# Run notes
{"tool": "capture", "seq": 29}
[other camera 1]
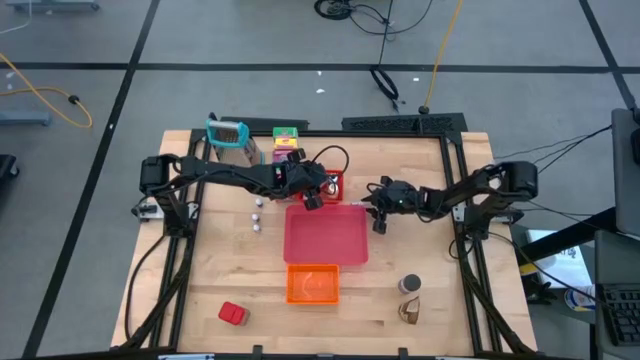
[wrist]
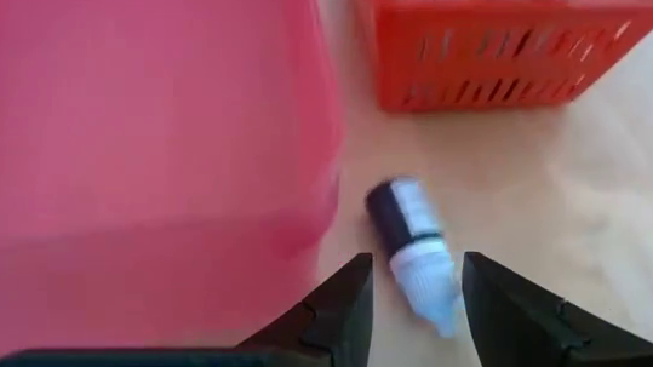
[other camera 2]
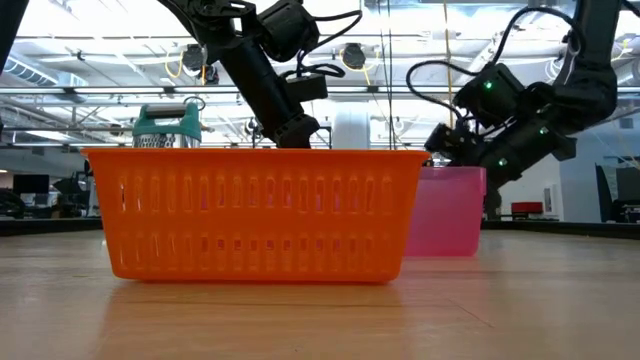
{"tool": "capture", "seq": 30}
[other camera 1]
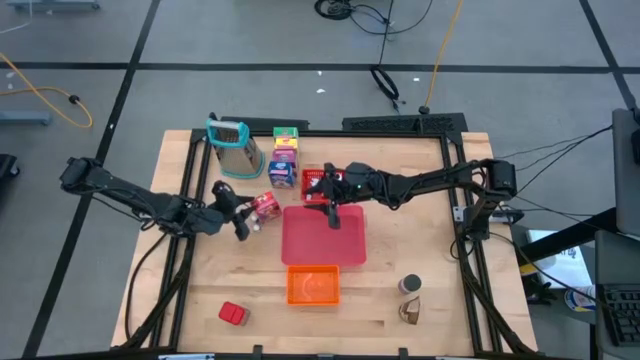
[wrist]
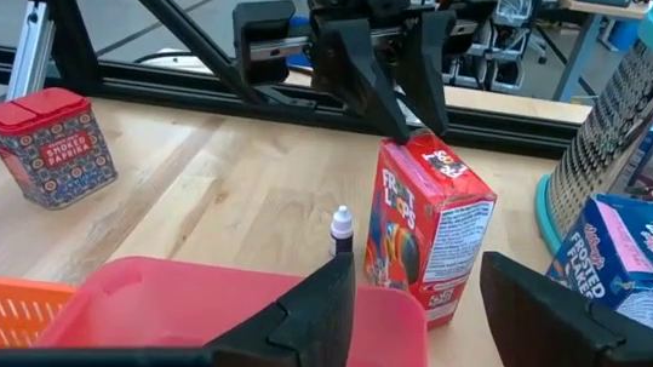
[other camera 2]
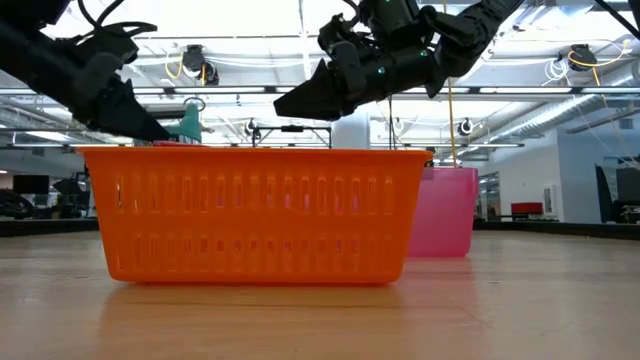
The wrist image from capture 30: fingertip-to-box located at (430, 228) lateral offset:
1.7 cm to the right
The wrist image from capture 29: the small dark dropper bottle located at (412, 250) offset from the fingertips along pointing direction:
0.7 cm
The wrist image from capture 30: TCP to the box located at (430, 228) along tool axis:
9.7 cm
